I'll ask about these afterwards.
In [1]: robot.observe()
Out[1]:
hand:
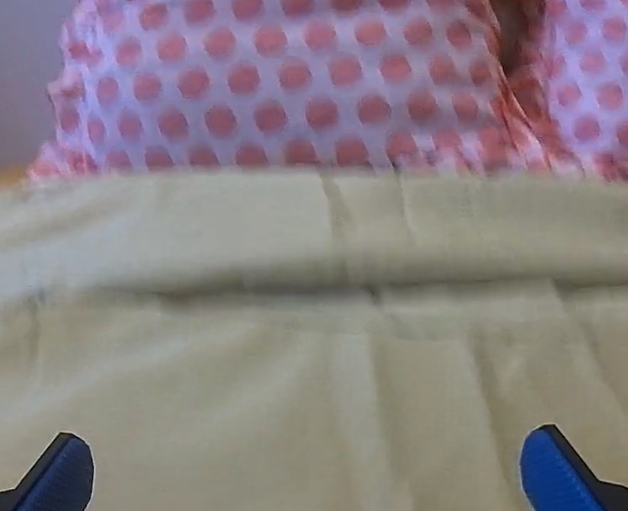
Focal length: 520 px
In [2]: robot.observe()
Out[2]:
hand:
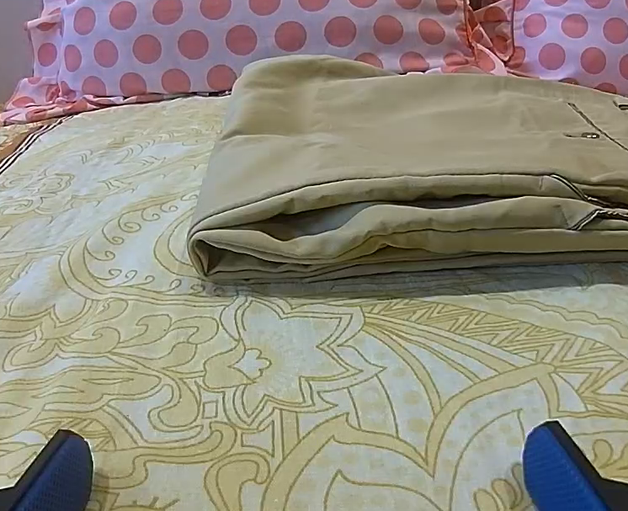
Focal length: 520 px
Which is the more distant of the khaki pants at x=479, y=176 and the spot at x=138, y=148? The spot at x=138, y=148
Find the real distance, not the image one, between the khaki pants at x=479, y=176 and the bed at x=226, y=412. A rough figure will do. 114 millimeters
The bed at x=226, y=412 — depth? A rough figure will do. 126 millimeters
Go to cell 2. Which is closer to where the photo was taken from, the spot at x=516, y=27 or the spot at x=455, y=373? The spot at x=455, y=373
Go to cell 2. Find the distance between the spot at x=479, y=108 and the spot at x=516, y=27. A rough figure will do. 255 millimeters
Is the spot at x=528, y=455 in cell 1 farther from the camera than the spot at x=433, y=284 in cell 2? No
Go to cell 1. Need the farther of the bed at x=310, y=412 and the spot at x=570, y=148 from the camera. The spot at x=570, y=148
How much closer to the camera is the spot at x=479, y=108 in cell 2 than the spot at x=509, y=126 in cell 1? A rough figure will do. 142 millimeters
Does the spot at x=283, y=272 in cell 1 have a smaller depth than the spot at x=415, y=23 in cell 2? Yes
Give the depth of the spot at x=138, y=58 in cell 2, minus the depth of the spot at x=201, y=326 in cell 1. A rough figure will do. 206 millimeters
